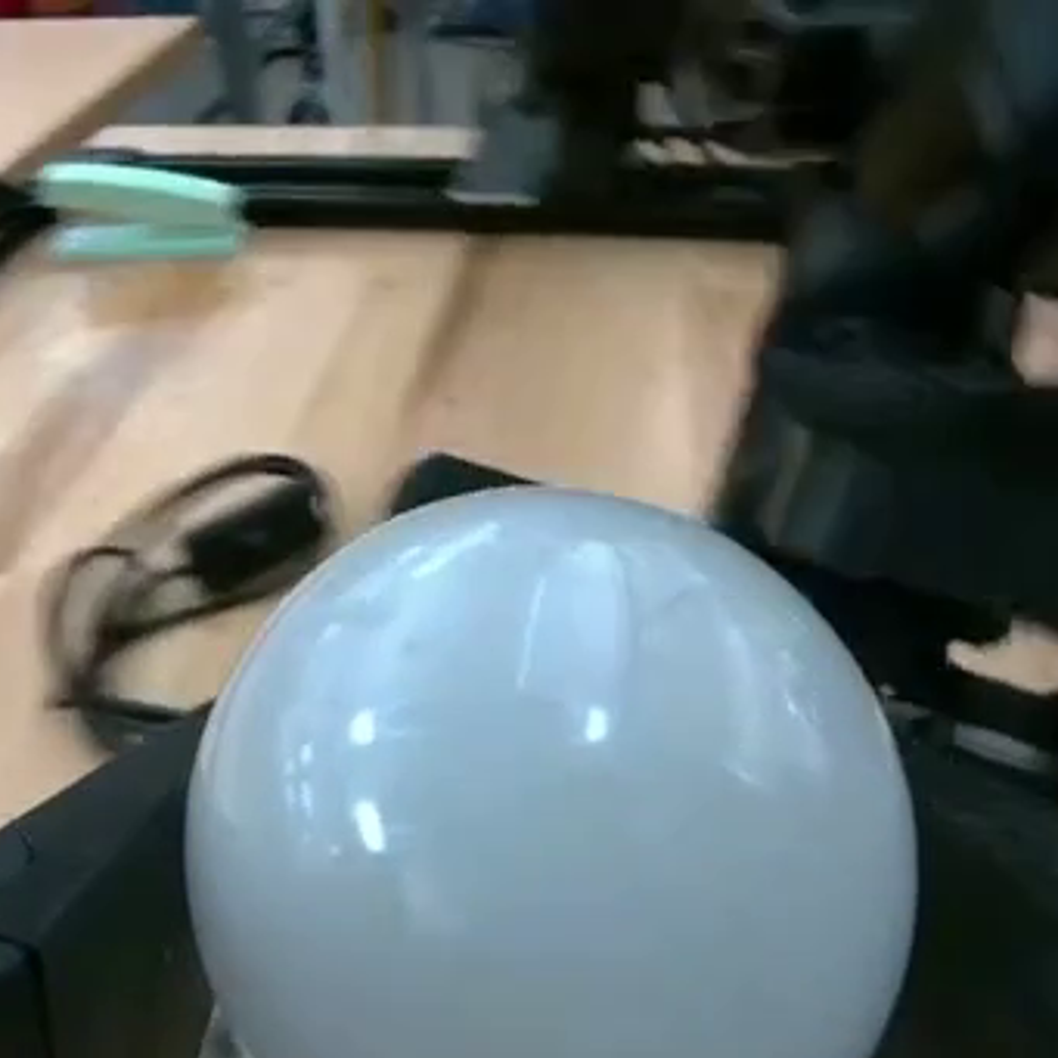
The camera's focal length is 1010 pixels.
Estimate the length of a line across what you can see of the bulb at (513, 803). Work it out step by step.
Real size ≈ 5.5 cm
Edge pixels: (190, 803), (907, 803)
Size in pixels = 907 - 190 = 717 px
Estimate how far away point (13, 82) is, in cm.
90.1
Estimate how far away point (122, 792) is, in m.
0.079
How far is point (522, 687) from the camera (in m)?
0.072
